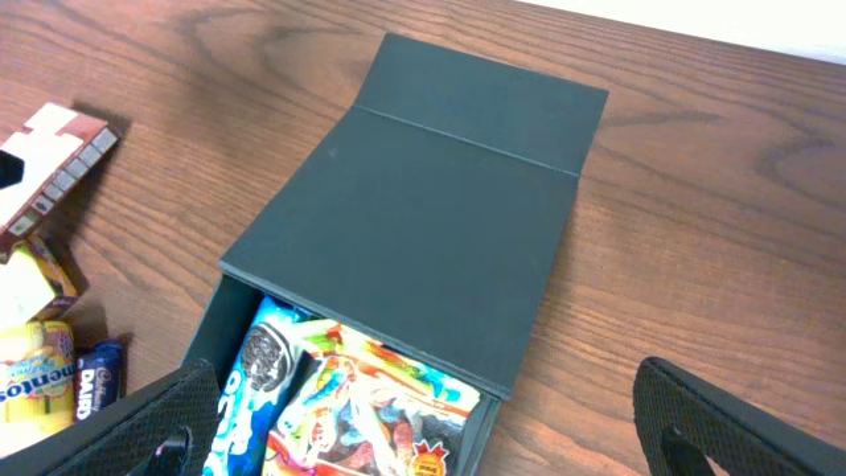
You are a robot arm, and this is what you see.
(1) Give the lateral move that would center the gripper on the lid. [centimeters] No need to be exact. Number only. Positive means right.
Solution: -1
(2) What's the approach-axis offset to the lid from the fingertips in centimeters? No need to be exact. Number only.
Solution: 20
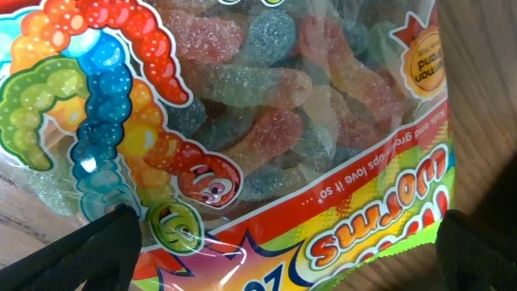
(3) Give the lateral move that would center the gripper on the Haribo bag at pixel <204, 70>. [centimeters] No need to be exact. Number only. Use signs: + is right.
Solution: -2
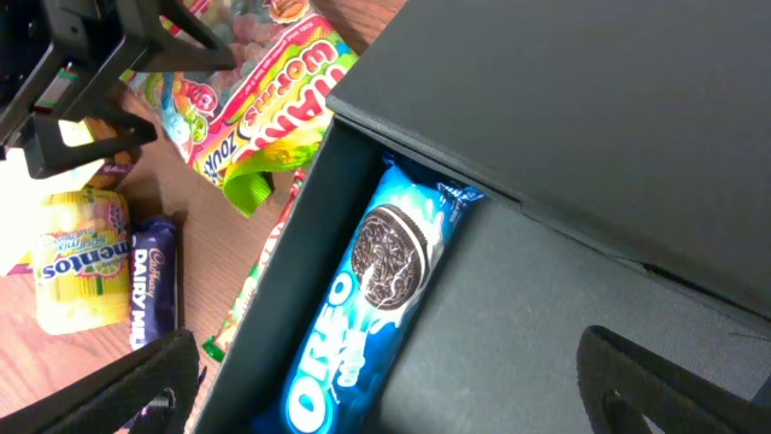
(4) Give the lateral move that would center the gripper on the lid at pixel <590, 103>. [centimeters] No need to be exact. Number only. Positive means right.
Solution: 7
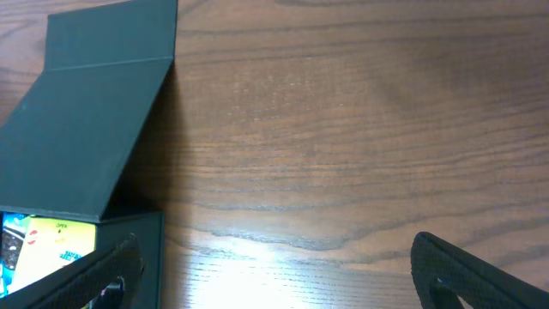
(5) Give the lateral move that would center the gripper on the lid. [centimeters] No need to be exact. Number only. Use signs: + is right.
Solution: -21
